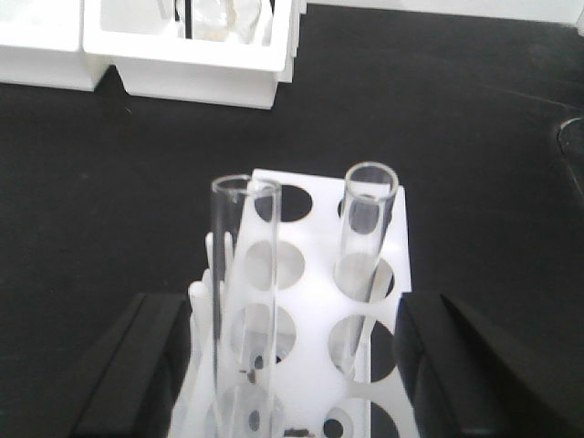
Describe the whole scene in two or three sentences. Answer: Two clear glass tubes stand in a white rack with round holes, on a dark surface. White trays or bins sit along the top left. The dark tips of a gripper reach in from the bottom of the view.
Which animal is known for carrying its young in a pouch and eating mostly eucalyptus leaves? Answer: The koala
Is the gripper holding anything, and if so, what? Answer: Nothing; the gripper looks open
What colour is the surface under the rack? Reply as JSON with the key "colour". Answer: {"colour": "black"}
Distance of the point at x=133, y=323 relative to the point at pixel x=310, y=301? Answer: 79 millimetres
